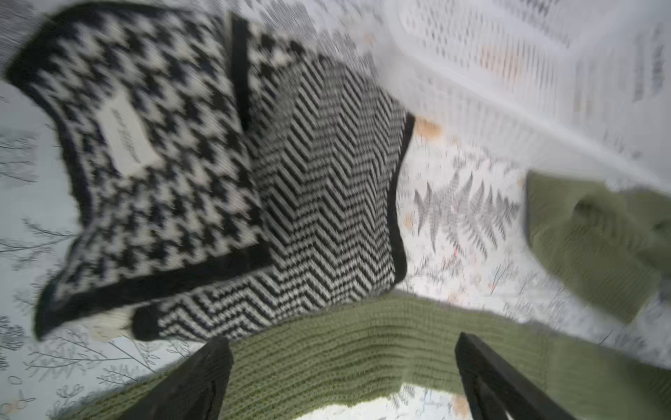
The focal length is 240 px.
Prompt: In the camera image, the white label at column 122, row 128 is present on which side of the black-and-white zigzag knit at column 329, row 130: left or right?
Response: left

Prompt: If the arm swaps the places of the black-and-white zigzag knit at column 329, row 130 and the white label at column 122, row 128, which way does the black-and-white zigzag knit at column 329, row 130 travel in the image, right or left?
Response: left

